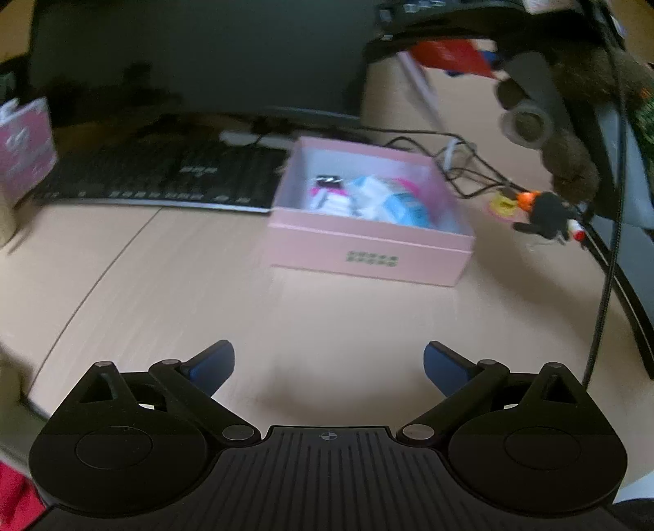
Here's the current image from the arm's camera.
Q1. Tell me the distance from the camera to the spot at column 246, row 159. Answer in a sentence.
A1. I'd say 38.1 cm.

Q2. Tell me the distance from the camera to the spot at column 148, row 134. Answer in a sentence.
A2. I'd say 43.3 cm.

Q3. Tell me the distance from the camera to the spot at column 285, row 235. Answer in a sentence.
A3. I'd say 26.5 cm.

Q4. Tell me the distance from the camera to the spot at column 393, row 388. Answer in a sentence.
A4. I'd say 21.6 cm.

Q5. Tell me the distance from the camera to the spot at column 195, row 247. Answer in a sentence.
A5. I'd say 29.9 cm.

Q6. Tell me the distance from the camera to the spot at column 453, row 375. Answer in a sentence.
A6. I'd say 10.4 cm.

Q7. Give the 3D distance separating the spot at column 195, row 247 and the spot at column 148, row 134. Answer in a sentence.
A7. I get 30.8 cm.

